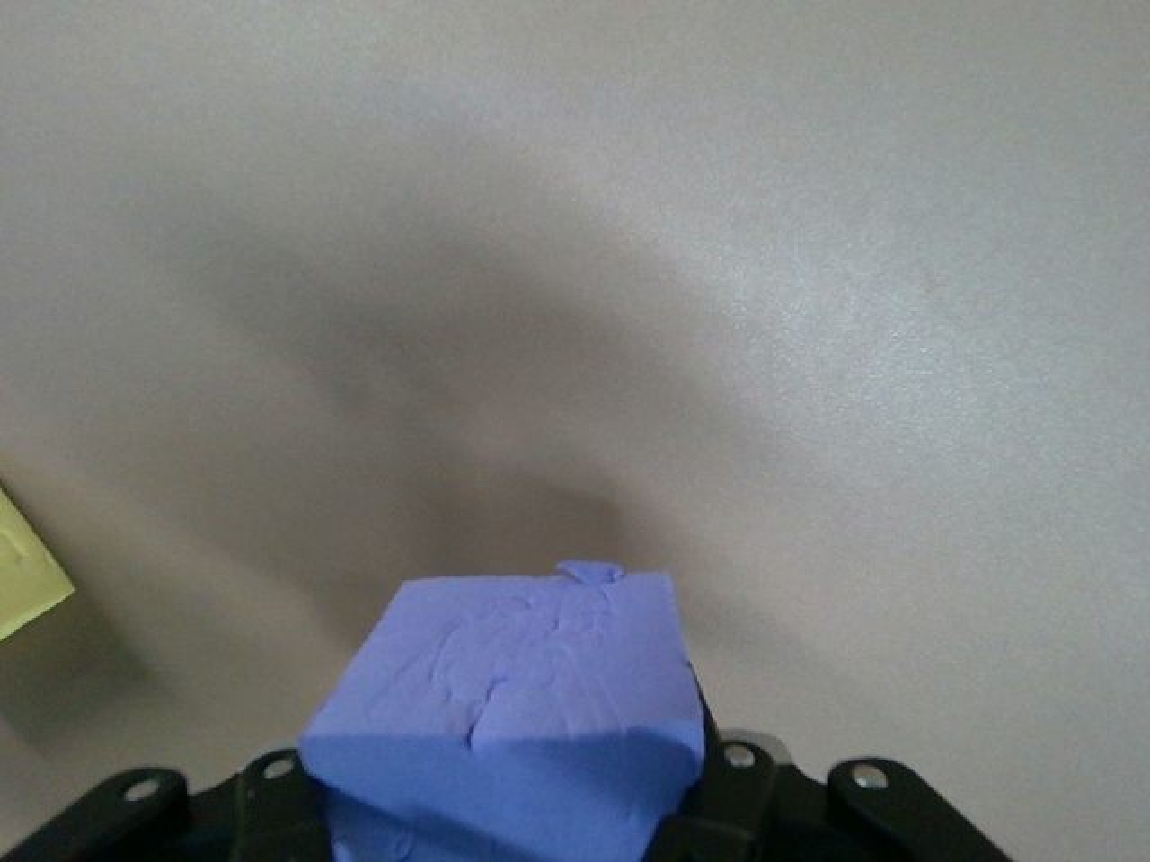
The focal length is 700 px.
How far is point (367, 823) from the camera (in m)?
0.103
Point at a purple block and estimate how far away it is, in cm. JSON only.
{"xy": [513, 719], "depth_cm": 10.4}
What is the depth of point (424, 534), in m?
0.209
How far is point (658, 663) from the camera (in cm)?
11.9
